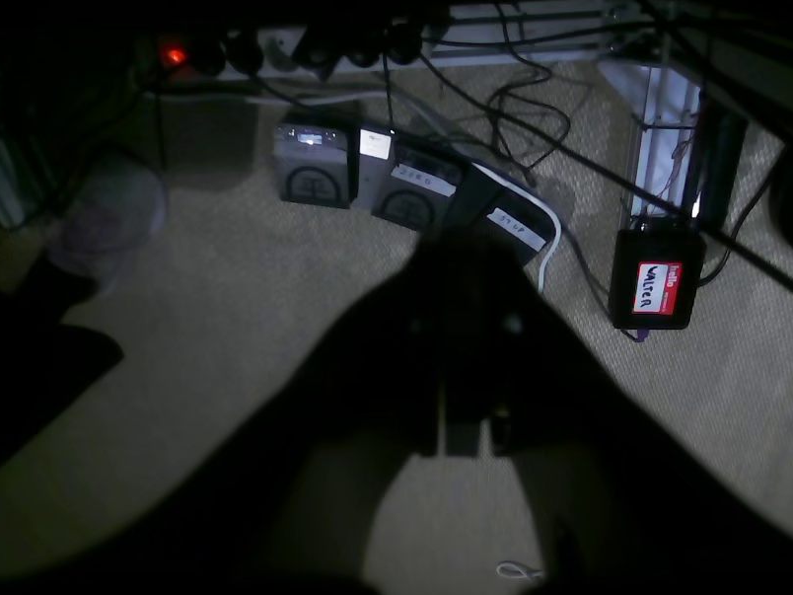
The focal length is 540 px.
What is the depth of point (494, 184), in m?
0.675
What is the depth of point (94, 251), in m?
0.742
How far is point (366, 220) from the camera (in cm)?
73.6
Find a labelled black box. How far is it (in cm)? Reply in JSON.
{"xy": [657, 279], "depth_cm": 67.0}
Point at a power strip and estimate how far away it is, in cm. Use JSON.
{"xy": [280, 49], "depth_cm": 53.1}
